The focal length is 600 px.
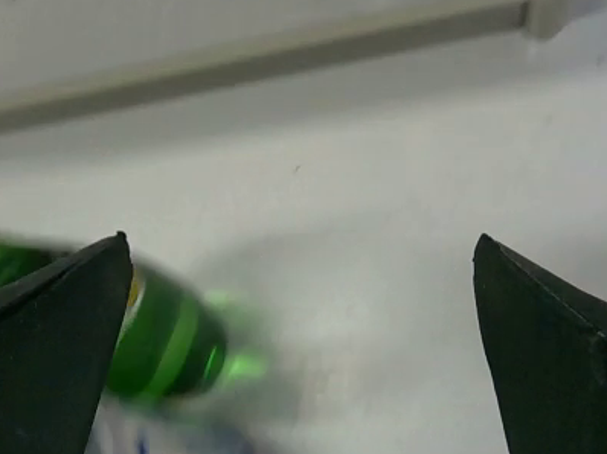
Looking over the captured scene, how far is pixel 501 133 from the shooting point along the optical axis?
349mm

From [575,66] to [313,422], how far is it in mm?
258

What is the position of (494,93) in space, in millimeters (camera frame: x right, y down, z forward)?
(118, -82, 360)

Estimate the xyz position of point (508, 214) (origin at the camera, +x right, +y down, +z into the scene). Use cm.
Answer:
(11.4, -0.7, 33.1)

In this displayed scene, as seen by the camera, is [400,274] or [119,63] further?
[119,63]

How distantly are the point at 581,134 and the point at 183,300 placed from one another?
0.24 meters

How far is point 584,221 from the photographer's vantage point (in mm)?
318

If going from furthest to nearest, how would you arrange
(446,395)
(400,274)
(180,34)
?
1. (180,34)
2. (400,274)
3. (446,395)

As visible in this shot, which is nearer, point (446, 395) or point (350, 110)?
point (446, 395)

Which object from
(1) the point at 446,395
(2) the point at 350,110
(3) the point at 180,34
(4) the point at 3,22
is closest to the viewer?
(1) the point at 446,395

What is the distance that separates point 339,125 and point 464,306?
0.14m

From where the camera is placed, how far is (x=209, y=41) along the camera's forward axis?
1.151 ft

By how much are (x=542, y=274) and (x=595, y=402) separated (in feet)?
0.12

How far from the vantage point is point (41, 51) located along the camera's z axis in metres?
0.39

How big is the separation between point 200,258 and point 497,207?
0.18m

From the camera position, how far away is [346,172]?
368 millimetres

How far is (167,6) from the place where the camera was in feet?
1.22

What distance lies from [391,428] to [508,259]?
8.18 inches

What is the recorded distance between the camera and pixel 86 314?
4.93 inches

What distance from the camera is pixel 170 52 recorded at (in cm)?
35.6

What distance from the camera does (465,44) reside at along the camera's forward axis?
378 millimetres

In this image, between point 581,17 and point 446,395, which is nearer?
point 446,395

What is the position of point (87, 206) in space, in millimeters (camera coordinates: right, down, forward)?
(-147, -15, 412)
